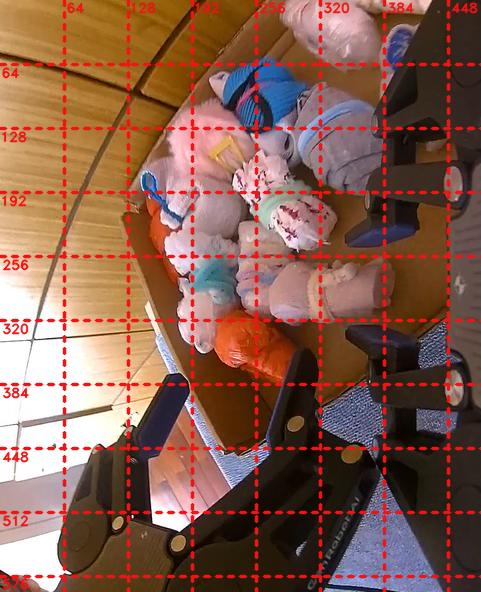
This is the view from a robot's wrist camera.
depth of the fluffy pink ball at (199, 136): 20 cm
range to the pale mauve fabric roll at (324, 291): 17 cm
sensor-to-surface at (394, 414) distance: 8 cm
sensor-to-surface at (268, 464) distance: 11 cm
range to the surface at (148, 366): 66 cm
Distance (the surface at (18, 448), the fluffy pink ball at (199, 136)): 88 cm
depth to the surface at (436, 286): 15 cm
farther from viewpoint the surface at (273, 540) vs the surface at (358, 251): The surface at (358, 251)
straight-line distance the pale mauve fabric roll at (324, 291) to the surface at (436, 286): 6 cm
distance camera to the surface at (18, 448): 69 cm
